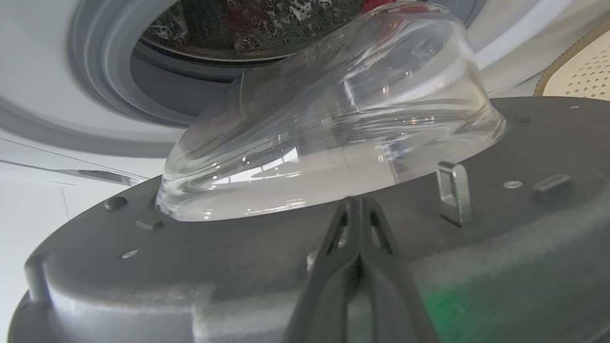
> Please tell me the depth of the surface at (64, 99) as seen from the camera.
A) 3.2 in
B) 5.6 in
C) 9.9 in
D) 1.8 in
C)
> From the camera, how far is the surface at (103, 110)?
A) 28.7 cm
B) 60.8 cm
A)
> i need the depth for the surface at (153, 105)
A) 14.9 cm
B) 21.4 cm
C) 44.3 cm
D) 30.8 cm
D)
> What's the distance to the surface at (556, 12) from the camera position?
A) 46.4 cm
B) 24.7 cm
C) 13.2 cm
B)
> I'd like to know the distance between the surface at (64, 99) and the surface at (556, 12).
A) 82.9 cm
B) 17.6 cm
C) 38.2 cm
C)
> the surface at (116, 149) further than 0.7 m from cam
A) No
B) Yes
A)
